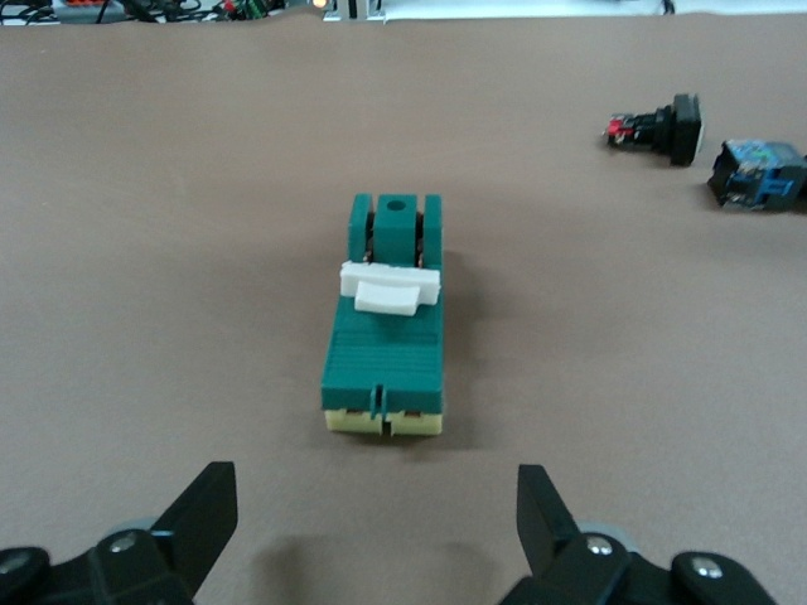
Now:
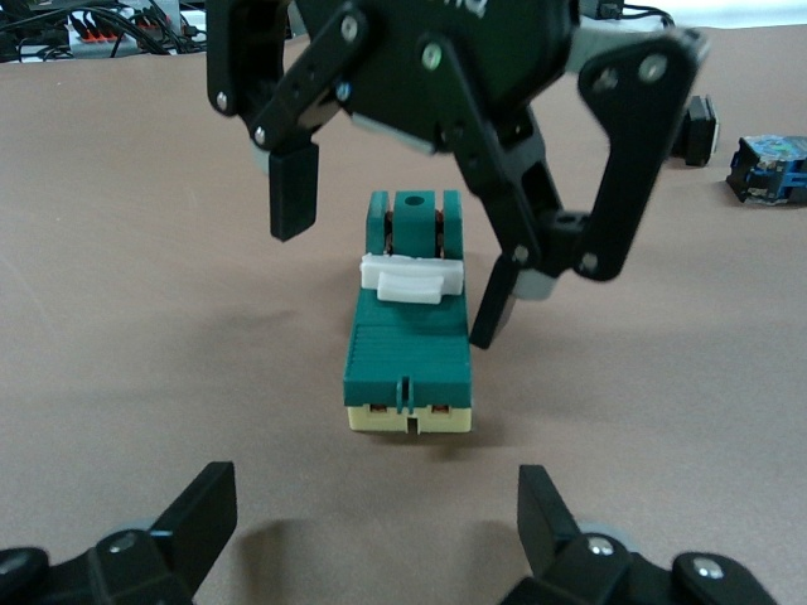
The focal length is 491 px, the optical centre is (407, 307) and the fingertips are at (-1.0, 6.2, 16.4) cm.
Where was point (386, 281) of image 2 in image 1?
[364, 291]
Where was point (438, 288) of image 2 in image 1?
[413, 298]
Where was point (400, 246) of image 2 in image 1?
[380, 252]
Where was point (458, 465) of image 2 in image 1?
[429, 467]
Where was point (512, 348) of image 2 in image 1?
[485, 353]
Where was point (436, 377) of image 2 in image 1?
[409, 385]
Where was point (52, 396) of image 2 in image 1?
[42, 390]
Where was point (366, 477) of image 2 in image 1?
[342, 476]
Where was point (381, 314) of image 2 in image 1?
[359, 321]
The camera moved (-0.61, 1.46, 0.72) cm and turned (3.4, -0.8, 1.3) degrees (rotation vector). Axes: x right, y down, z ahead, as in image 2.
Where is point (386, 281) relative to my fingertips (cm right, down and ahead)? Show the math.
Match in image 1: (364, 291)
Lens distortion: small
With the camera's turn undone = (364, 291) rotated by (-3.4, 0.8, -1.3) degrees = (371, 321)
Shift in y = 321 - 281 = 40 px
Pixels from centre = 321 - 307 = 14 px
Depth = (focal length * move down - pixels from centre * move ahead) / shift = (491 * 1.46 - 14 * 0.72) / 40 = (716.86 - 10.08) / 40 = 706.78 / 40 = 17.7 cm
Right of the camera = (x - centre x) * depth / focal length = (386 - 407) * 17.7 / 491 = -0.8 cm
Down from the camera = (y - centre y) * depth / focal length = (281 - 307) * 17.7 / 491 = -0.9 cm
From the fingertips = (right, down, depth) - fingertips = (-0.8, -0.9, 17.7) - (-1.0, 6.2, 16.4) = (0.2, -7.1, 1.3) cm
Between the fingers? no
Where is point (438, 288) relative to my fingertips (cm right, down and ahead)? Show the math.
Match in image 1: (413, 298)
Lens distortion: small
With the camera's turn undone = (413, 298) rotated by (-3.4, 0.8, -1.3) degrees = (420, 327)
Shift in y = 327 - 288 = 39 px
Pixels from centre = 327 - 307 = 20 px
Depth = (focal length * move down - pixels from centre * move ahead) / shift = (491 * 1.46 - 20 * 0.72) / 39 = (716.86 - 14.4) / 39 = 702.46 / 39 = 18.0 cm
Right of the camera = (x - centre x) * depth / focal length = (438 - 407) * 18.0 / 491 = 1.1 cm
Down from the camera = (y - centre y) * depth / focal length = (288 - 307) * 18.0 / 491 = -0.7 cm
From the fingertips = (right, down, depth) - fingertips = (1.1, -0.7, 18.0) - (-1.0, 6.2, 16.4) = (2.1, -6.9, 1.6) cm
Between the fingers? no
